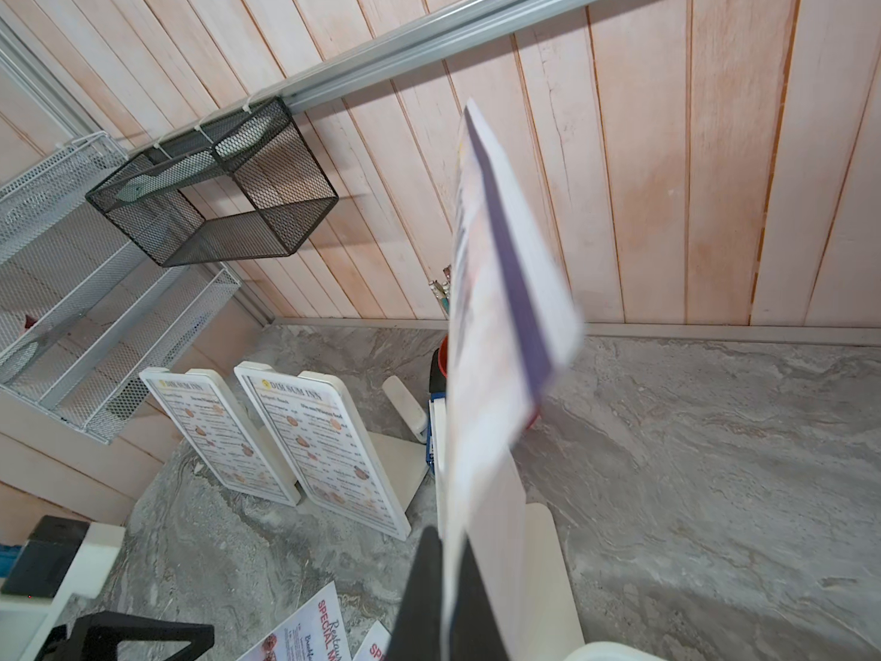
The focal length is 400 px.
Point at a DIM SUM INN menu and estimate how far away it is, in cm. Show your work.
Position in the image: (243, 459)
Opposite edges: (177, 373), (276, 501)
Apparent span = √((276 - 177)² + (501 - 373)²) = 162 px
Real span ≈ 22.1 cm
Distance = focal length × real span / apparent span = 400 × 22.1 / 162 = 54.6 cm
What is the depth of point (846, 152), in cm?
33.1
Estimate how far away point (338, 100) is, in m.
0.494
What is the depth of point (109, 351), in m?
0.643
